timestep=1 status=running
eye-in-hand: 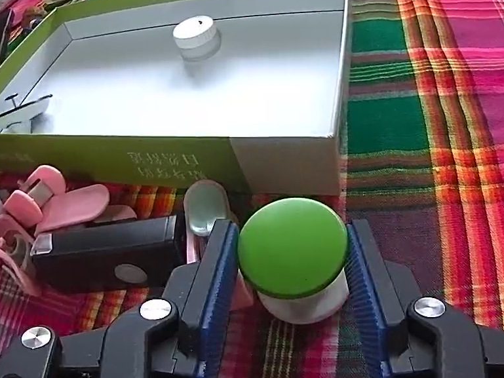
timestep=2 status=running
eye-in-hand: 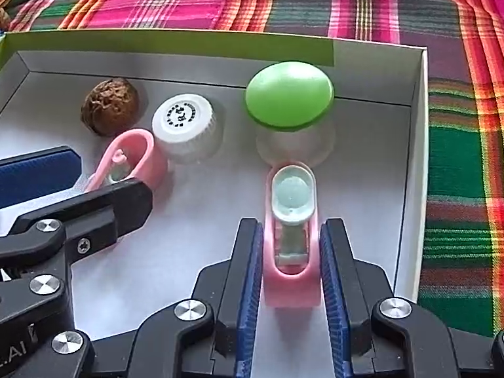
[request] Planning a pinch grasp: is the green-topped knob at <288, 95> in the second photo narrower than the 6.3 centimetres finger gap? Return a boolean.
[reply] true
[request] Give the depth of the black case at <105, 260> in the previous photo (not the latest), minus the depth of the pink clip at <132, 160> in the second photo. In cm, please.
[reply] -3 centimetres
